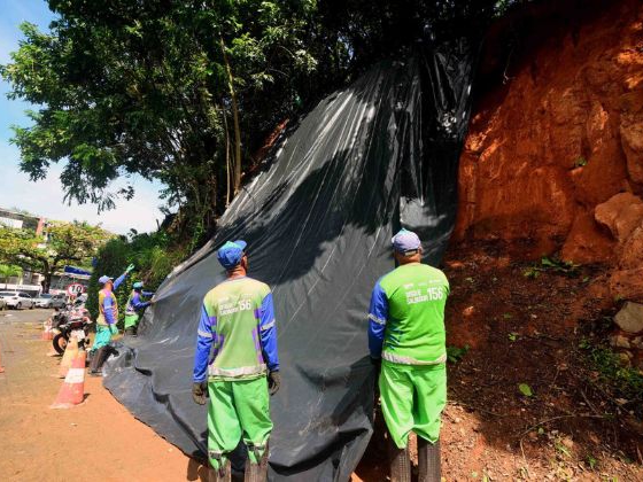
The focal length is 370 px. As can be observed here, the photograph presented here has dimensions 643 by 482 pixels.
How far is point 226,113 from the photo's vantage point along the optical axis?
793cm

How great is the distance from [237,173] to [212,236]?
180 centimetres

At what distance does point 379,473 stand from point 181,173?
7087mm

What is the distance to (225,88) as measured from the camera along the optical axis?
23.5 ft

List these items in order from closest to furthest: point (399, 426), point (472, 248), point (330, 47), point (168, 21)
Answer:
1. point (399, 426)
2. point (472, 248)
3. point (168, 21)
4. point (330, 47)

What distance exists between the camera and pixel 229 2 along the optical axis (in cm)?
595

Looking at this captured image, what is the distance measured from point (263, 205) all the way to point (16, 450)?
3.92 meters

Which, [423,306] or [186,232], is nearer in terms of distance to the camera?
[423,306]

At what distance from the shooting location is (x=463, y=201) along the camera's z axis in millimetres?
4477

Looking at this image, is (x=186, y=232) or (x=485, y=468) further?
(x=186, y=232)

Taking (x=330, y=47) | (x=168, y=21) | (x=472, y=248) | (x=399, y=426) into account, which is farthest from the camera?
(x=330, y=47)

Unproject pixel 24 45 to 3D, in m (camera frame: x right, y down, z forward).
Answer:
(-6.56, -4.33, 8.09)

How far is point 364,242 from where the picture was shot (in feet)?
13.0

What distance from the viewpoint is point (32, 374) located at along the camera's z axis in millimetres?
5148

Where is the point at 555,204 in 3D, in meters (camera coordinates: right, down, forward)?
(2.45, -0.38, 3.84)

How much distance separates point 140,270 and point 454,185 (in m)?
7.41

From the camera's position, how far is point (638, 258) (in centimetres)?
289

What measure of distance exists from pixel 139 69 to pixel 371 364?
7371mm

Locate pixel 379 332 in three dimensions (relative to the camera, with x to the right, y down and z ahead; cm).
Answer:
(37, 57, 231)

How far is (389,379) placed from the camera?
7.32ft

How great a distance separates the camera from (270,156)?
6851 millimetres

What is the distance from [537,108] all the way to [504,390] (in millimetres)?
3213

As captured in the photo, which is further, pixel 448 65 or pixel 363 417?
pixel 448 65
